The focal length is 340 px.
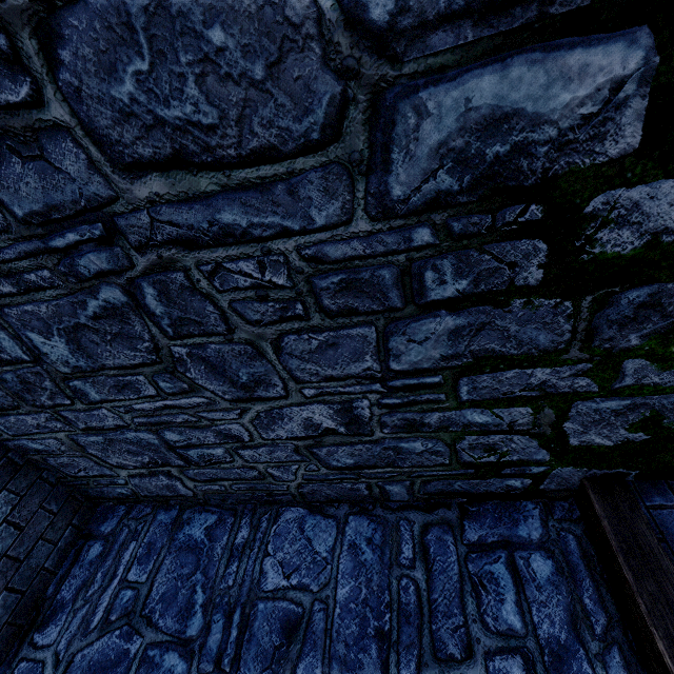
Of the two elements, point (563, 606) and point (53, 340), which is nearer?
point (53, 340)

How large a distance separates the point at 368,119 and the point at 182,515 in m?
3.64

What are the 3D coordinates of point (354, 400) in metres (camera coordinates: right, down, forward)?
(0.10, 0.38, 2.02)

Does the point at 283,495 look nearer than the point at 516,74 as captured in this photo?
No

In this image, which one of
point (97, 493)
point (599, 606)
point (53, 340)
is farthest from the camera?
point (97, 493)

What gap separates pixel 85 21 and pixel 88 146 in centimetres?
37

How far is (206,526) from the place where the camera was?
3123 millimetres

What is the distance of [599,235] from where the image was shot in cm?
124

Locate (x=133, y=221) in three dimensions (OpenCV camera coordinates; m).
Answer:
(-0.85, -0.48, 1.40)

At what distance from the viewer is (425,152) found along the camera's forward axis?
1.12 metres

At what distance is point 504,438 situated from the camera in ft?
6.93

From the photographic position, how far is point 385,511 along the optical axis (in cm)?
282

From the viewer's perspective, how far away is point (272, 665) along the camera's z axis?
2262mm

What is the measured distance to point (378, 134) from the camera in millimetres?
1105

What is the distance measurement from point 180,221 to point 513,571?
294 cm

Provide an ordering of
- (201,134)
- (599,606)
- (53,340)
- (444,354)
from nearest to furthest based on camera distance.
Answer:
(201,134)
(444,354)
(53,340)
(599,606)

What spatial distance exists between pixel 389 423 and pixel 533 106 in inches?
66.7

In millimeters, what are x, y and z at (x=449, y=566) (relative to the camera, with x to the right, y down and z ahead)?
(807, 1649, 2426)

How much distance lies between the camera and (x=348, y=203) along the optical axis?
4.14 feet

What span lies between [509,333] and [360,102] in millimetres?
1149

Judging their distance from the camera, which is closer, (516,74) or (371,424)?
(516,74)

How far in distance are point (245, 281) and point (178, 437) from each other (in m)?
1.59

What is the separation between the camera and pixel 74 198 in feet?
4.46
